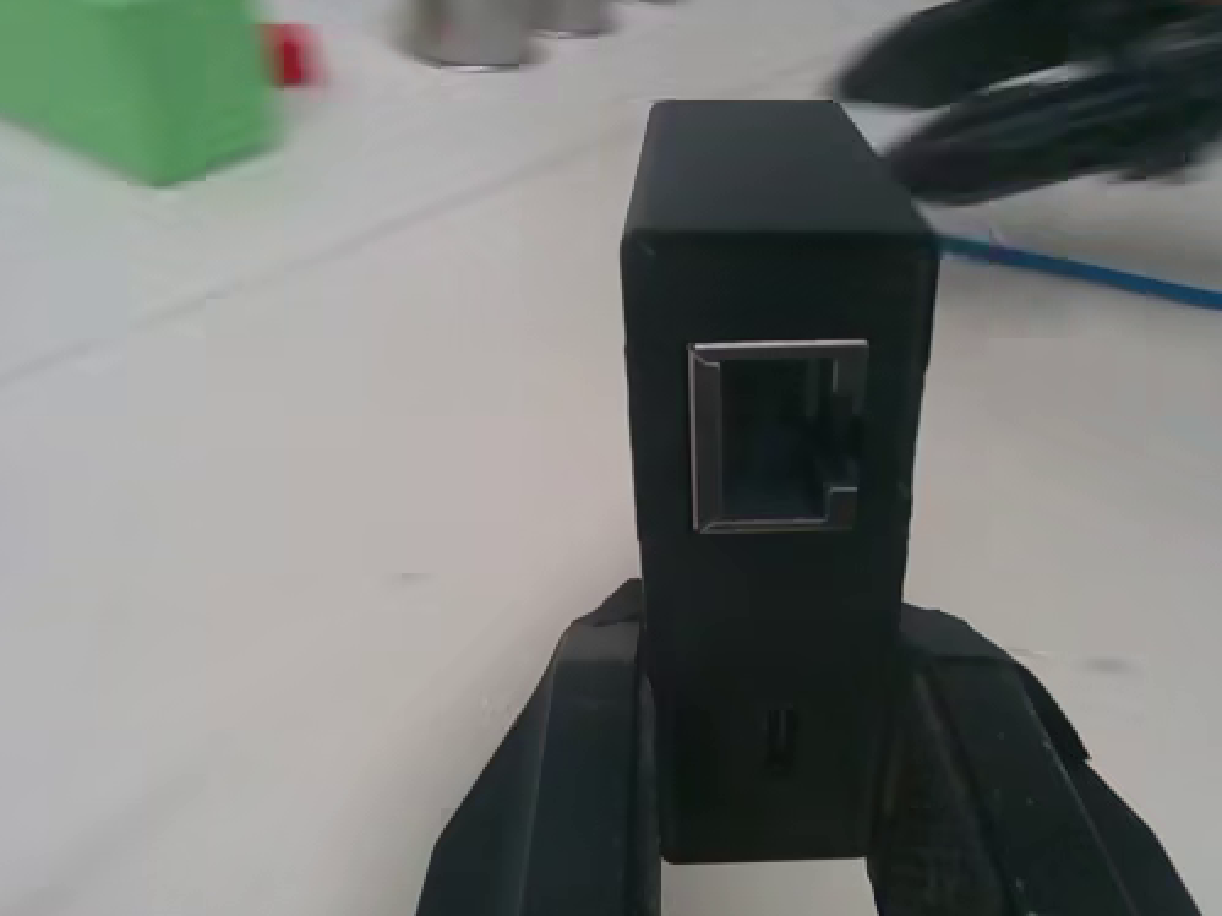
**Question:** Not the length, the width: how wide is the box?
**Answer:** 0.8 inches.

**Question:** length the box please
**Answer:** 2.9 inches.

